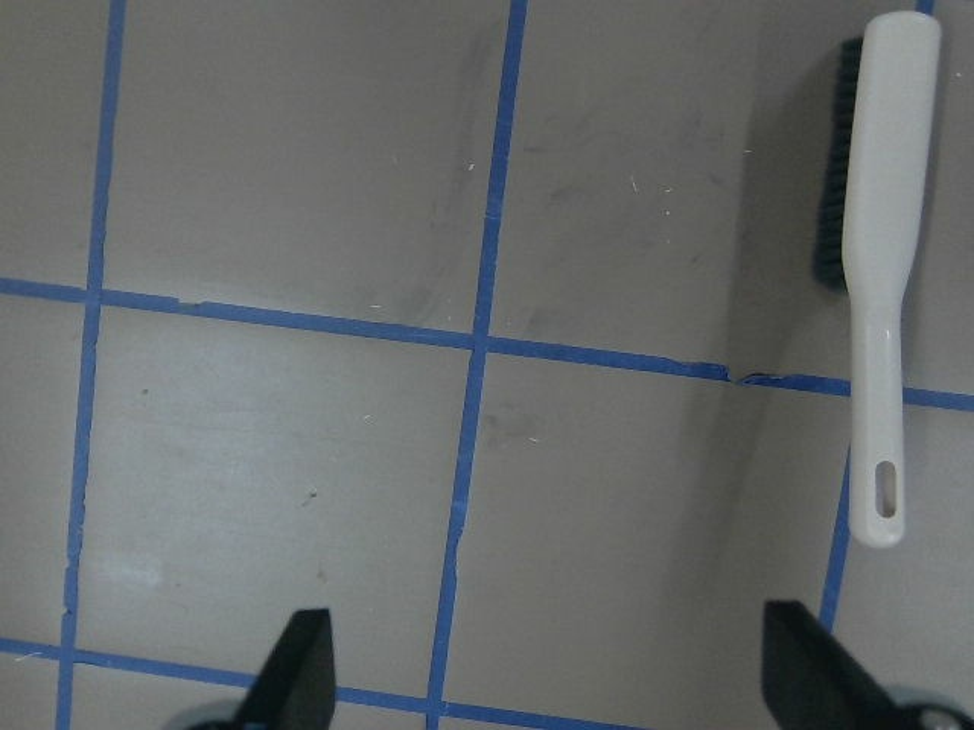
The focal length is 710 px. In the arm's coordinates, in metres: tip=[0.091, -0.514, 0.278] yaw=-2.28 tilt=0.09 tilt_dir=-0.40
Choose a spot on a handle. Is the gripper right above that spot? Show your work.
Handle: pixel (877, 479)
Spot straight below the gripper: (526, 451)
Offset right in the picture ~ 0.174 m
Offset up in the picture ~ -0.005 m
Picture right, in the arm's axes = (cos(yaw), sin(yaw)) = (cos(-2.28), sin(-2.28)) = (-0.651, -0.759)
Picture up, in the arm's axes = (-sin(yaw), cos(yaw)) = (0.759, -0.651)
Move = offset right * picture right + offset up * picture up = 0.174 * (-0.651, -0.759) + (-0.005) * (0.759, -0.651) = (-0.117, -0.129) m
New position = tip + move = (0.091, -0.514) + (-0.117, -0.129) = (-0.026, -0.643) m
Distance to move = sqrt((-0.117)**2 + (-0.129)**2) = 0.174 m
Lined up (within 0.02 m)? 0.174 >= 0.02, so no
